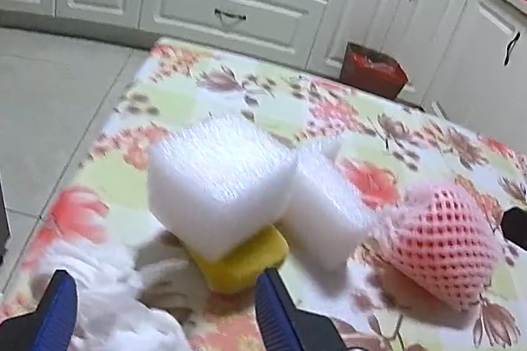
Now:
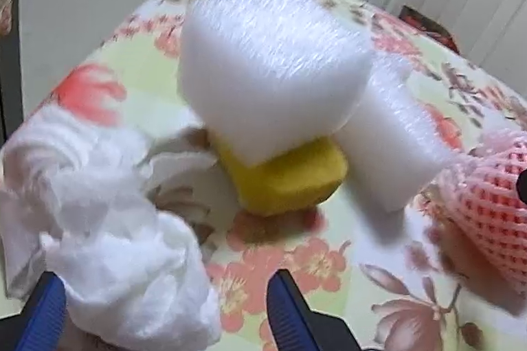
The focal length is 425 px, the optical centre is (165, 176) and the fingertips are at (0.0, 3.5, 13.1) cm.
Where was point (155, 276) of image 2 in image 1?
out of view
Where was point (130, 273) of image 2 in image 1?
out of view
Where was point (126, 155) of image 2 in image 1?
[120, 271]
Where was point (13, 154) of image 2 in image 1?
[38, 283]
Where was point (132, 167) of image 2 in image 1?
[127, 279]
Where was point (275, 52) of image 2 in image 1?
[219, 178]
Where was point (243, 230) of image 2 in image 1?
[215, 307]
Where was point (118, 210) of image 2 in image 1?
[123, 313]
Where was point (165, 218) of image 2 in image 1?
[156, 312]
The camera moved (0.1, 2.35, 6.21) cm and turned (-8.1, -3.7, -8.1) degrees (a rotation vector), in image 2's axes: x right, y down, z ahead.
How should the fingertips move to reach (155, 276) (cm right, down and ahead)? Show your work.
In image 1: out of view, so can't triangulate
Estimated depth ≈ 13.1 cm
Right of the camera = (x − centre x) × depth / focal length = (155 − 165) × 13.1 / 425 = -0.3 cm
Down from the camera = (y − centre y) × depth / focal length = (276 − 176) × 13.1 / 425 = 3.1 cm
From the fingertips = (right, down, depth) − fingertips = (-0.3, 3.1, 13.1) − (0.0, 3.5, 13.1) = (-0.3, -0.4, 0.0) cm
Would closing now pinch that exact spot? yes
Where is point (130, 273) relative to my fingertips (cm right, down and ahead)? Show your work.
In image 1: out of view, so can't triangulate
Estimated depth ≈ 12.5 cm
Right of the camera = (x − centre x) × depth / focal length = (130 − 165) × 12.5 / 425 = -1.0 cm
Down from the camera = (y − centre y) × depth / focal length = (273 − 176) × 12.5 / 425 = 2.9 cm
From the fingertips = (right, down, depth) − fingertips = (-1.0, 2.9, 12.5) − (0.0, 3.5, 13.1) = (-1.0, -0.6, -0.6) cm
Would closing now pinch that exact spot? yes
